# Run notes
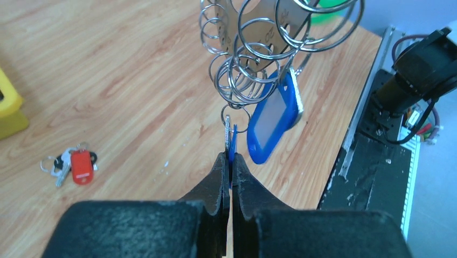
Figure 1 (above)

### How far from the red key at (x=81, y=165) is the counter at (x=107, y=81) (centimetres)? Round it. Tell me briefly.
The distance is about 15cm.

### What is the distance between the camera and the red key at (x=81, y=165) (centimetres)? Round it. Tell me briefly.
About 29cm.

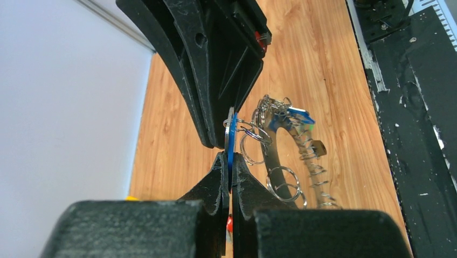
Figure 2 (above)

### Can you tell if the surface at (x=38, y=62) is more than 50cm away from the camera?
yes

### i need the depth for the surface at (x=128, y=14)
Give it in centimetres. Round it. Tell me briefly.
Looks like 15cm.

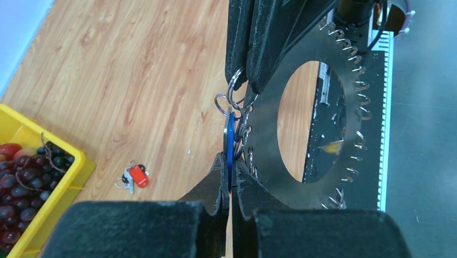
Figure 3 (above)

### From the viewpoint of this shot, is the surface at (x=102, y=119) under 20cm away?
no

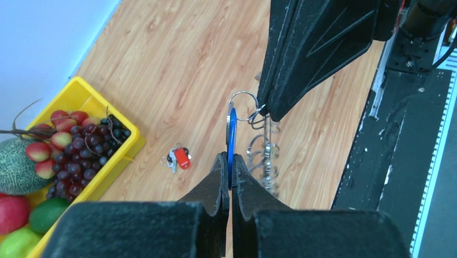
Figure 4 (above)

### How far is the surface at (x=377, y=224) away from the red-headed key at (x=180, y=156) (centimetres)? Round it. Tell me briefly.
I get 46cm.

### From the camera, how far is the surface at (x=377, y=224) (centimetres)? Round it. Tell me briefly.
Roughly 3cm from the viewpoint.

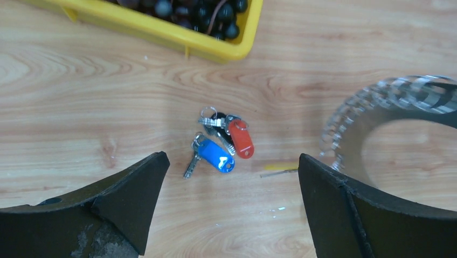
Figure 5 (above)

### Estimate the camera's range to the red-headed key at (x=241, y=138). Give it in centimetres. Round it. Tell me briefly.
The red-headed key at (x=241, y=138) sits about 27cm away.

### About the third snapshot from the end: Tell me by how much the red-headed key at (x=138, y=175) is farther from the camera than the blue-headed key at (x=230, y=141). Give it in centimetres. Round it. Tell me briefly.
Roughly 31cm farther from the camera.

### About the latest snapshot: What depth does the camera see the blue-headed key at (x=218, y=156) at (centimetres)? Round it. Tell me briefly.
27cm or so.

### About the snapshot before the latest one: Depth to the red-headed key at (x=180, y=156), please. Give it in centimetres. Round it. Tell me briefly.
Roughly 48cm from the viewpoint.

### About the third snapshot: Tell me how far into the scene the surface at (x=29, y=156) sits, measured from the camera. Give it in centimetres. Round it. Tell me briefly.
40cm or so.

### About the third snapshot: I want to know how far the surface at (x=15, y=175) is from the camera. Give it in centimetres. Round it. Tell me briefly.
37cm or so.

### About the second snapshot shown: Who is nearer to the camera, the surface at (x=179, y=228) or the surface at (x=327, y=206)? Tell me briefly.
The surface at (x=179, y=228) is nearer.

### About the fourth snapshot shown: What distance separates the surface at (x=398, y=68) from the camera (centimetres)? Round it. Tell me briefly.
About 44cm from the camera.

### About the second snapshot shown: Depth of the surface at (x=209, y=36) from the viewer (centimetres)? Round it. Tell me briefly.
Its depth is about 14cm.

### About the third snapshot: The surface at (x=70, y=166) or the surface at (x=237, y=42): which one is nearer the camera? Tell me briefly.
The surface at (x=237, y=42).

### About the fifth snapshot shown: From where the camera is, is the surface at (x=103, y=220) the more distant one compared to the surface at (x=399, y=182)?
no

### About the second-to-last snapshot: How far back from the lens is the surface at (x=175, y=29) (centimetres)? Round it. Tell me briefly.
The camera is 60cm from the surface at (x=175, y=29).

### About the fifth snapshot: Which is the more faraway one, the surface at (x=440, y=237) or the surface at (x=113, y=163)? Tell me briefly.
The surface at (x=113, y=163) lies farther out.

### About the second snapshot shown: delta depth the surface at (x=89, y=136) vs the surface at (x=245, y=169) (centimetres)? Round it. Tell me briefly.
Something like 59cm.

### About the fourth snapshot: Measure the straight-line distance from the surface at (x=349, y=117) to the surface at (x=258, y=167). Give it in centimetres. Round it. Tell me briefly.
Around 19cm, point to point.

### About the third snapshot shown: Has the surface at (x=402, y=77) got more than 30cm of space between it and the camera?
yes

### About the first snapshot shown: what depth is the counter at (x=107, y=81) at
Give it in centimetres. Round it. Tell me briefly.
Approximately 37cm.

